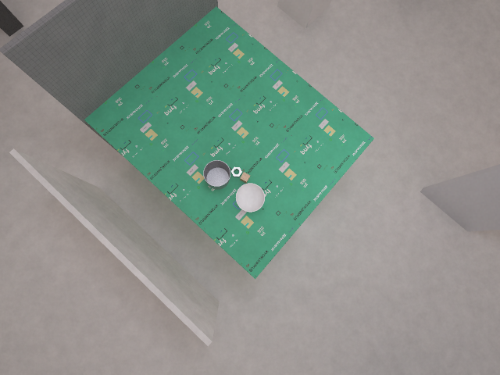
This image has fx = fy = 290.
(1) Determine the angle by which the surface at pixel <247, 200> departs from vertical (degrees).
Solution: 89
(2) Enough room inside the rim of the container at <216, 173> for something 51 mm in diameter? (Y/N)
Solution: Y
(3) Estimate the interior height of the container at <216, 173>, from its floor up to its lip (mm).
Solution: 82
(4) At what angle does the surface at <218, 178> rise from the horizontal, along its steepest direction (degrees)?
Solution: 0
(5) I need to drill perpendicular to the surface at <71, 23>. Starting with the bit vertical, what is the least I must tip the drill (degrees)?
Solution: 90
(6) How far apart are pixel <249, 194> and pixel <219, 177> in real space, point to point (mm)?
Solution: 143
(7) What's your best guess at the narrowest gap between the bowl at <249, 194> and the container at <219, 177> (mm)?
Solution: 47
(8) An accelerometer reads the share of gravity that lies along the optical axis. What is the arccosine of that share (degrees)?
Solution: 12
